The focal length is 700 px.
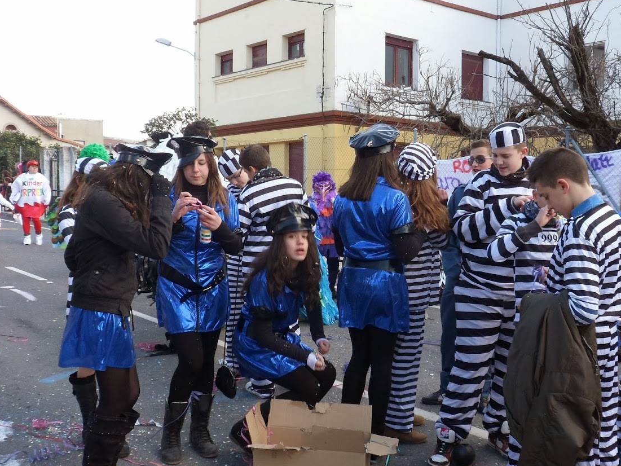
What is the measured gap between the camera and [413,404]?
4.41m

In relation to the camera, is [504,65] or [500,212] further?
[504,65]

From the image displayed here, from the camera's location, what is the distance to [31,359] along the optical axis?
21.1ft

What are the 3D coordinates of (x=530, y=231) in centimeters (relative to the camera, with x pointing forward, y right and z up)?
(349, 111, 1)

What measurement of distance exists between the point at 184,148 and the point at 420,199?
1430mm

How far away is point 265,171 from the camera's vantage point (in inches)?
184

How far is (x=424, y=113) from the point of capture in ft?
63.9

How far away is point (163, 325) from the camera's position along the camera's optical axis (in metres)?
4.06

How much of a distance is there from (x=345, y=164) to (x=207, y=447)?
1665 cm

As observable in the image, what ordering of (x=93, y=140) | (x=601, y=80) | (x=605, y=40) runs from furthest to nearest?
(x=93, y=140) → (x=605, y=40) → (x=601, y=80)

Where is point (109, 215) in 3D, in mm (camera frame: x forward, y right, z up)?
(3343, -953, 81)

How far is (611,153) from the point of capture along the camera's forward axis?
9.08 meters

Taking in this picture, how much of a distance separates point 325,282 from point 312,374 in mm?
3252

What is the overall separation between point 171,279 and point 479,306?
1.75m

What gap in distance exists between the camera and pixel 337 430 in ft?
12.4

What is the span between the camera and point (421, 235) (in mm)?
4056

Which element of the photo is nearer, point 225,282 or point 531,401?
point 531,401

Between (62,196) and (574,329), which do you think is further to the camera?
(62,196)

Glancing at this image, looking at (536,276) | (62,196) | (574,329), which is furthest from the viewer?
(62,196)

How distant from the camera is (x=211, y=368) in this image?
4.21 meters

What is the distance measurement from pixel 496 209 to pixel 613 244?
43.7 inches

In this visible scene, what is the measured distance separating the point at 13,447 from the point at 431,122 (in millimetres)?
15681

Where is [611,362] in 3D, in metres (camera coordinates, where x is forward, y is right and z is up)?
(2.91, 1.28, -0.55)
